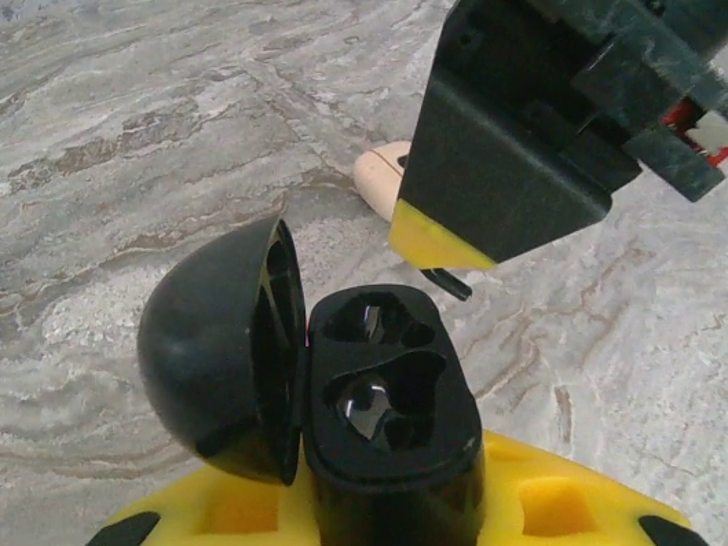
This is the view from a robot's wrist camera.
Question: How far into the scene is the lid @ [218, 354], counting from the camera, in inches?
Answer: ~2.2 in

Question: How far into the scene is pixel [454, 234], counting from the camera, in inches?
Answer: ~6.0 in

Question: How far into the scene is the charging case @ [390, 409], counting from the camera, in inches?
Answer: ~2.8 in

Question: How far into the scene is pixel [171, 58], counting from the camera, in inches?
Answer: ~16.0 in

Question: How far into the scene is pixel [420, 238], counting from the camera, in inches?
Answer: ~6.3 in

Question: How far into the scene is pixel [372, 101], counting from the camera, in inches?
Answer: ~14.3 in

